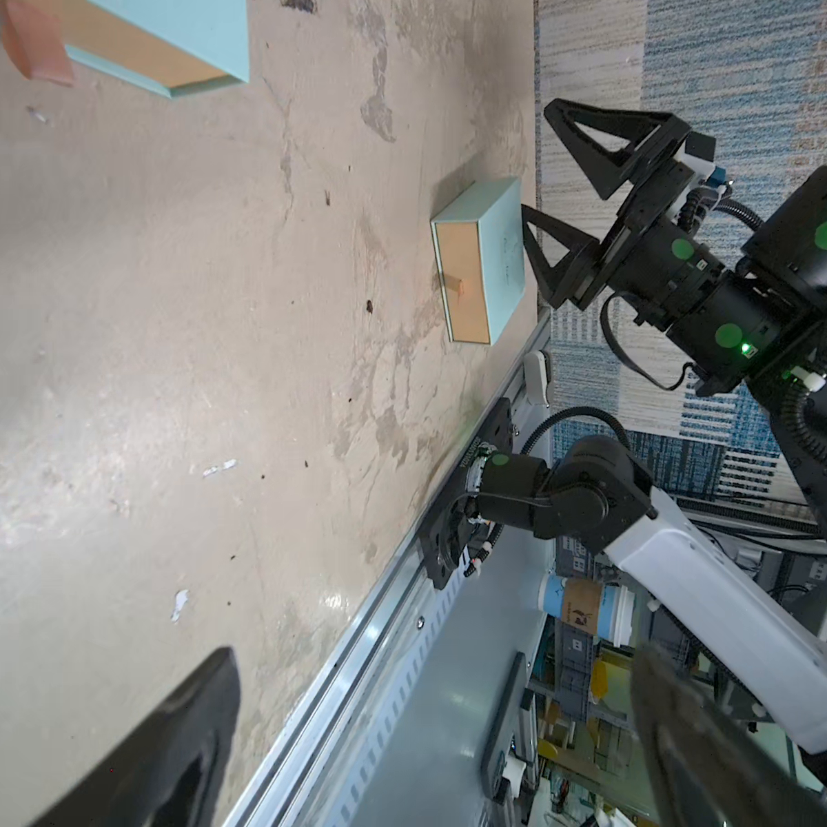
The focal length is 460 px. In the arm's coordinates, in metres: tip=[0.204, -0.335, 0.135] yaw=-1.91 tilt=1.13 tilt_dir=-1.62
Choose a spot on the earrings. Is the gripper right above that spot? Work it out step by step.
Earrings: at (221, 468)
Going straight down, the gripper lands at: (106, 535)
Error right in the image ~ 0.044 m
Error up in the image ~ 0.006 m
Image right, in the arm's axes = (cos(yaw), sin(yaw)) = (cos(-1.91), sin(-1.91)) = (-0.333, -0.943)
Image up, in the arm's axes = (-sin(yaw), cos(yaw)) = (0.943, -0.333)
Move = error right * image right + error up * image up = 0.044 * (-0.333, -0.943) + 0.006 * (0.943, -0.333) = (-0.009, -0.043) m
Goal = tip + move = (0.204, -0.335) + (-0.009, -0.043) = (0.195, -0.378) m
Distance to move = sqrt((-0.009)**2 + (-0.043)**2) = 0.044 m
Lined up (within 0.02 m)? 0.044 >= 0.02, so no
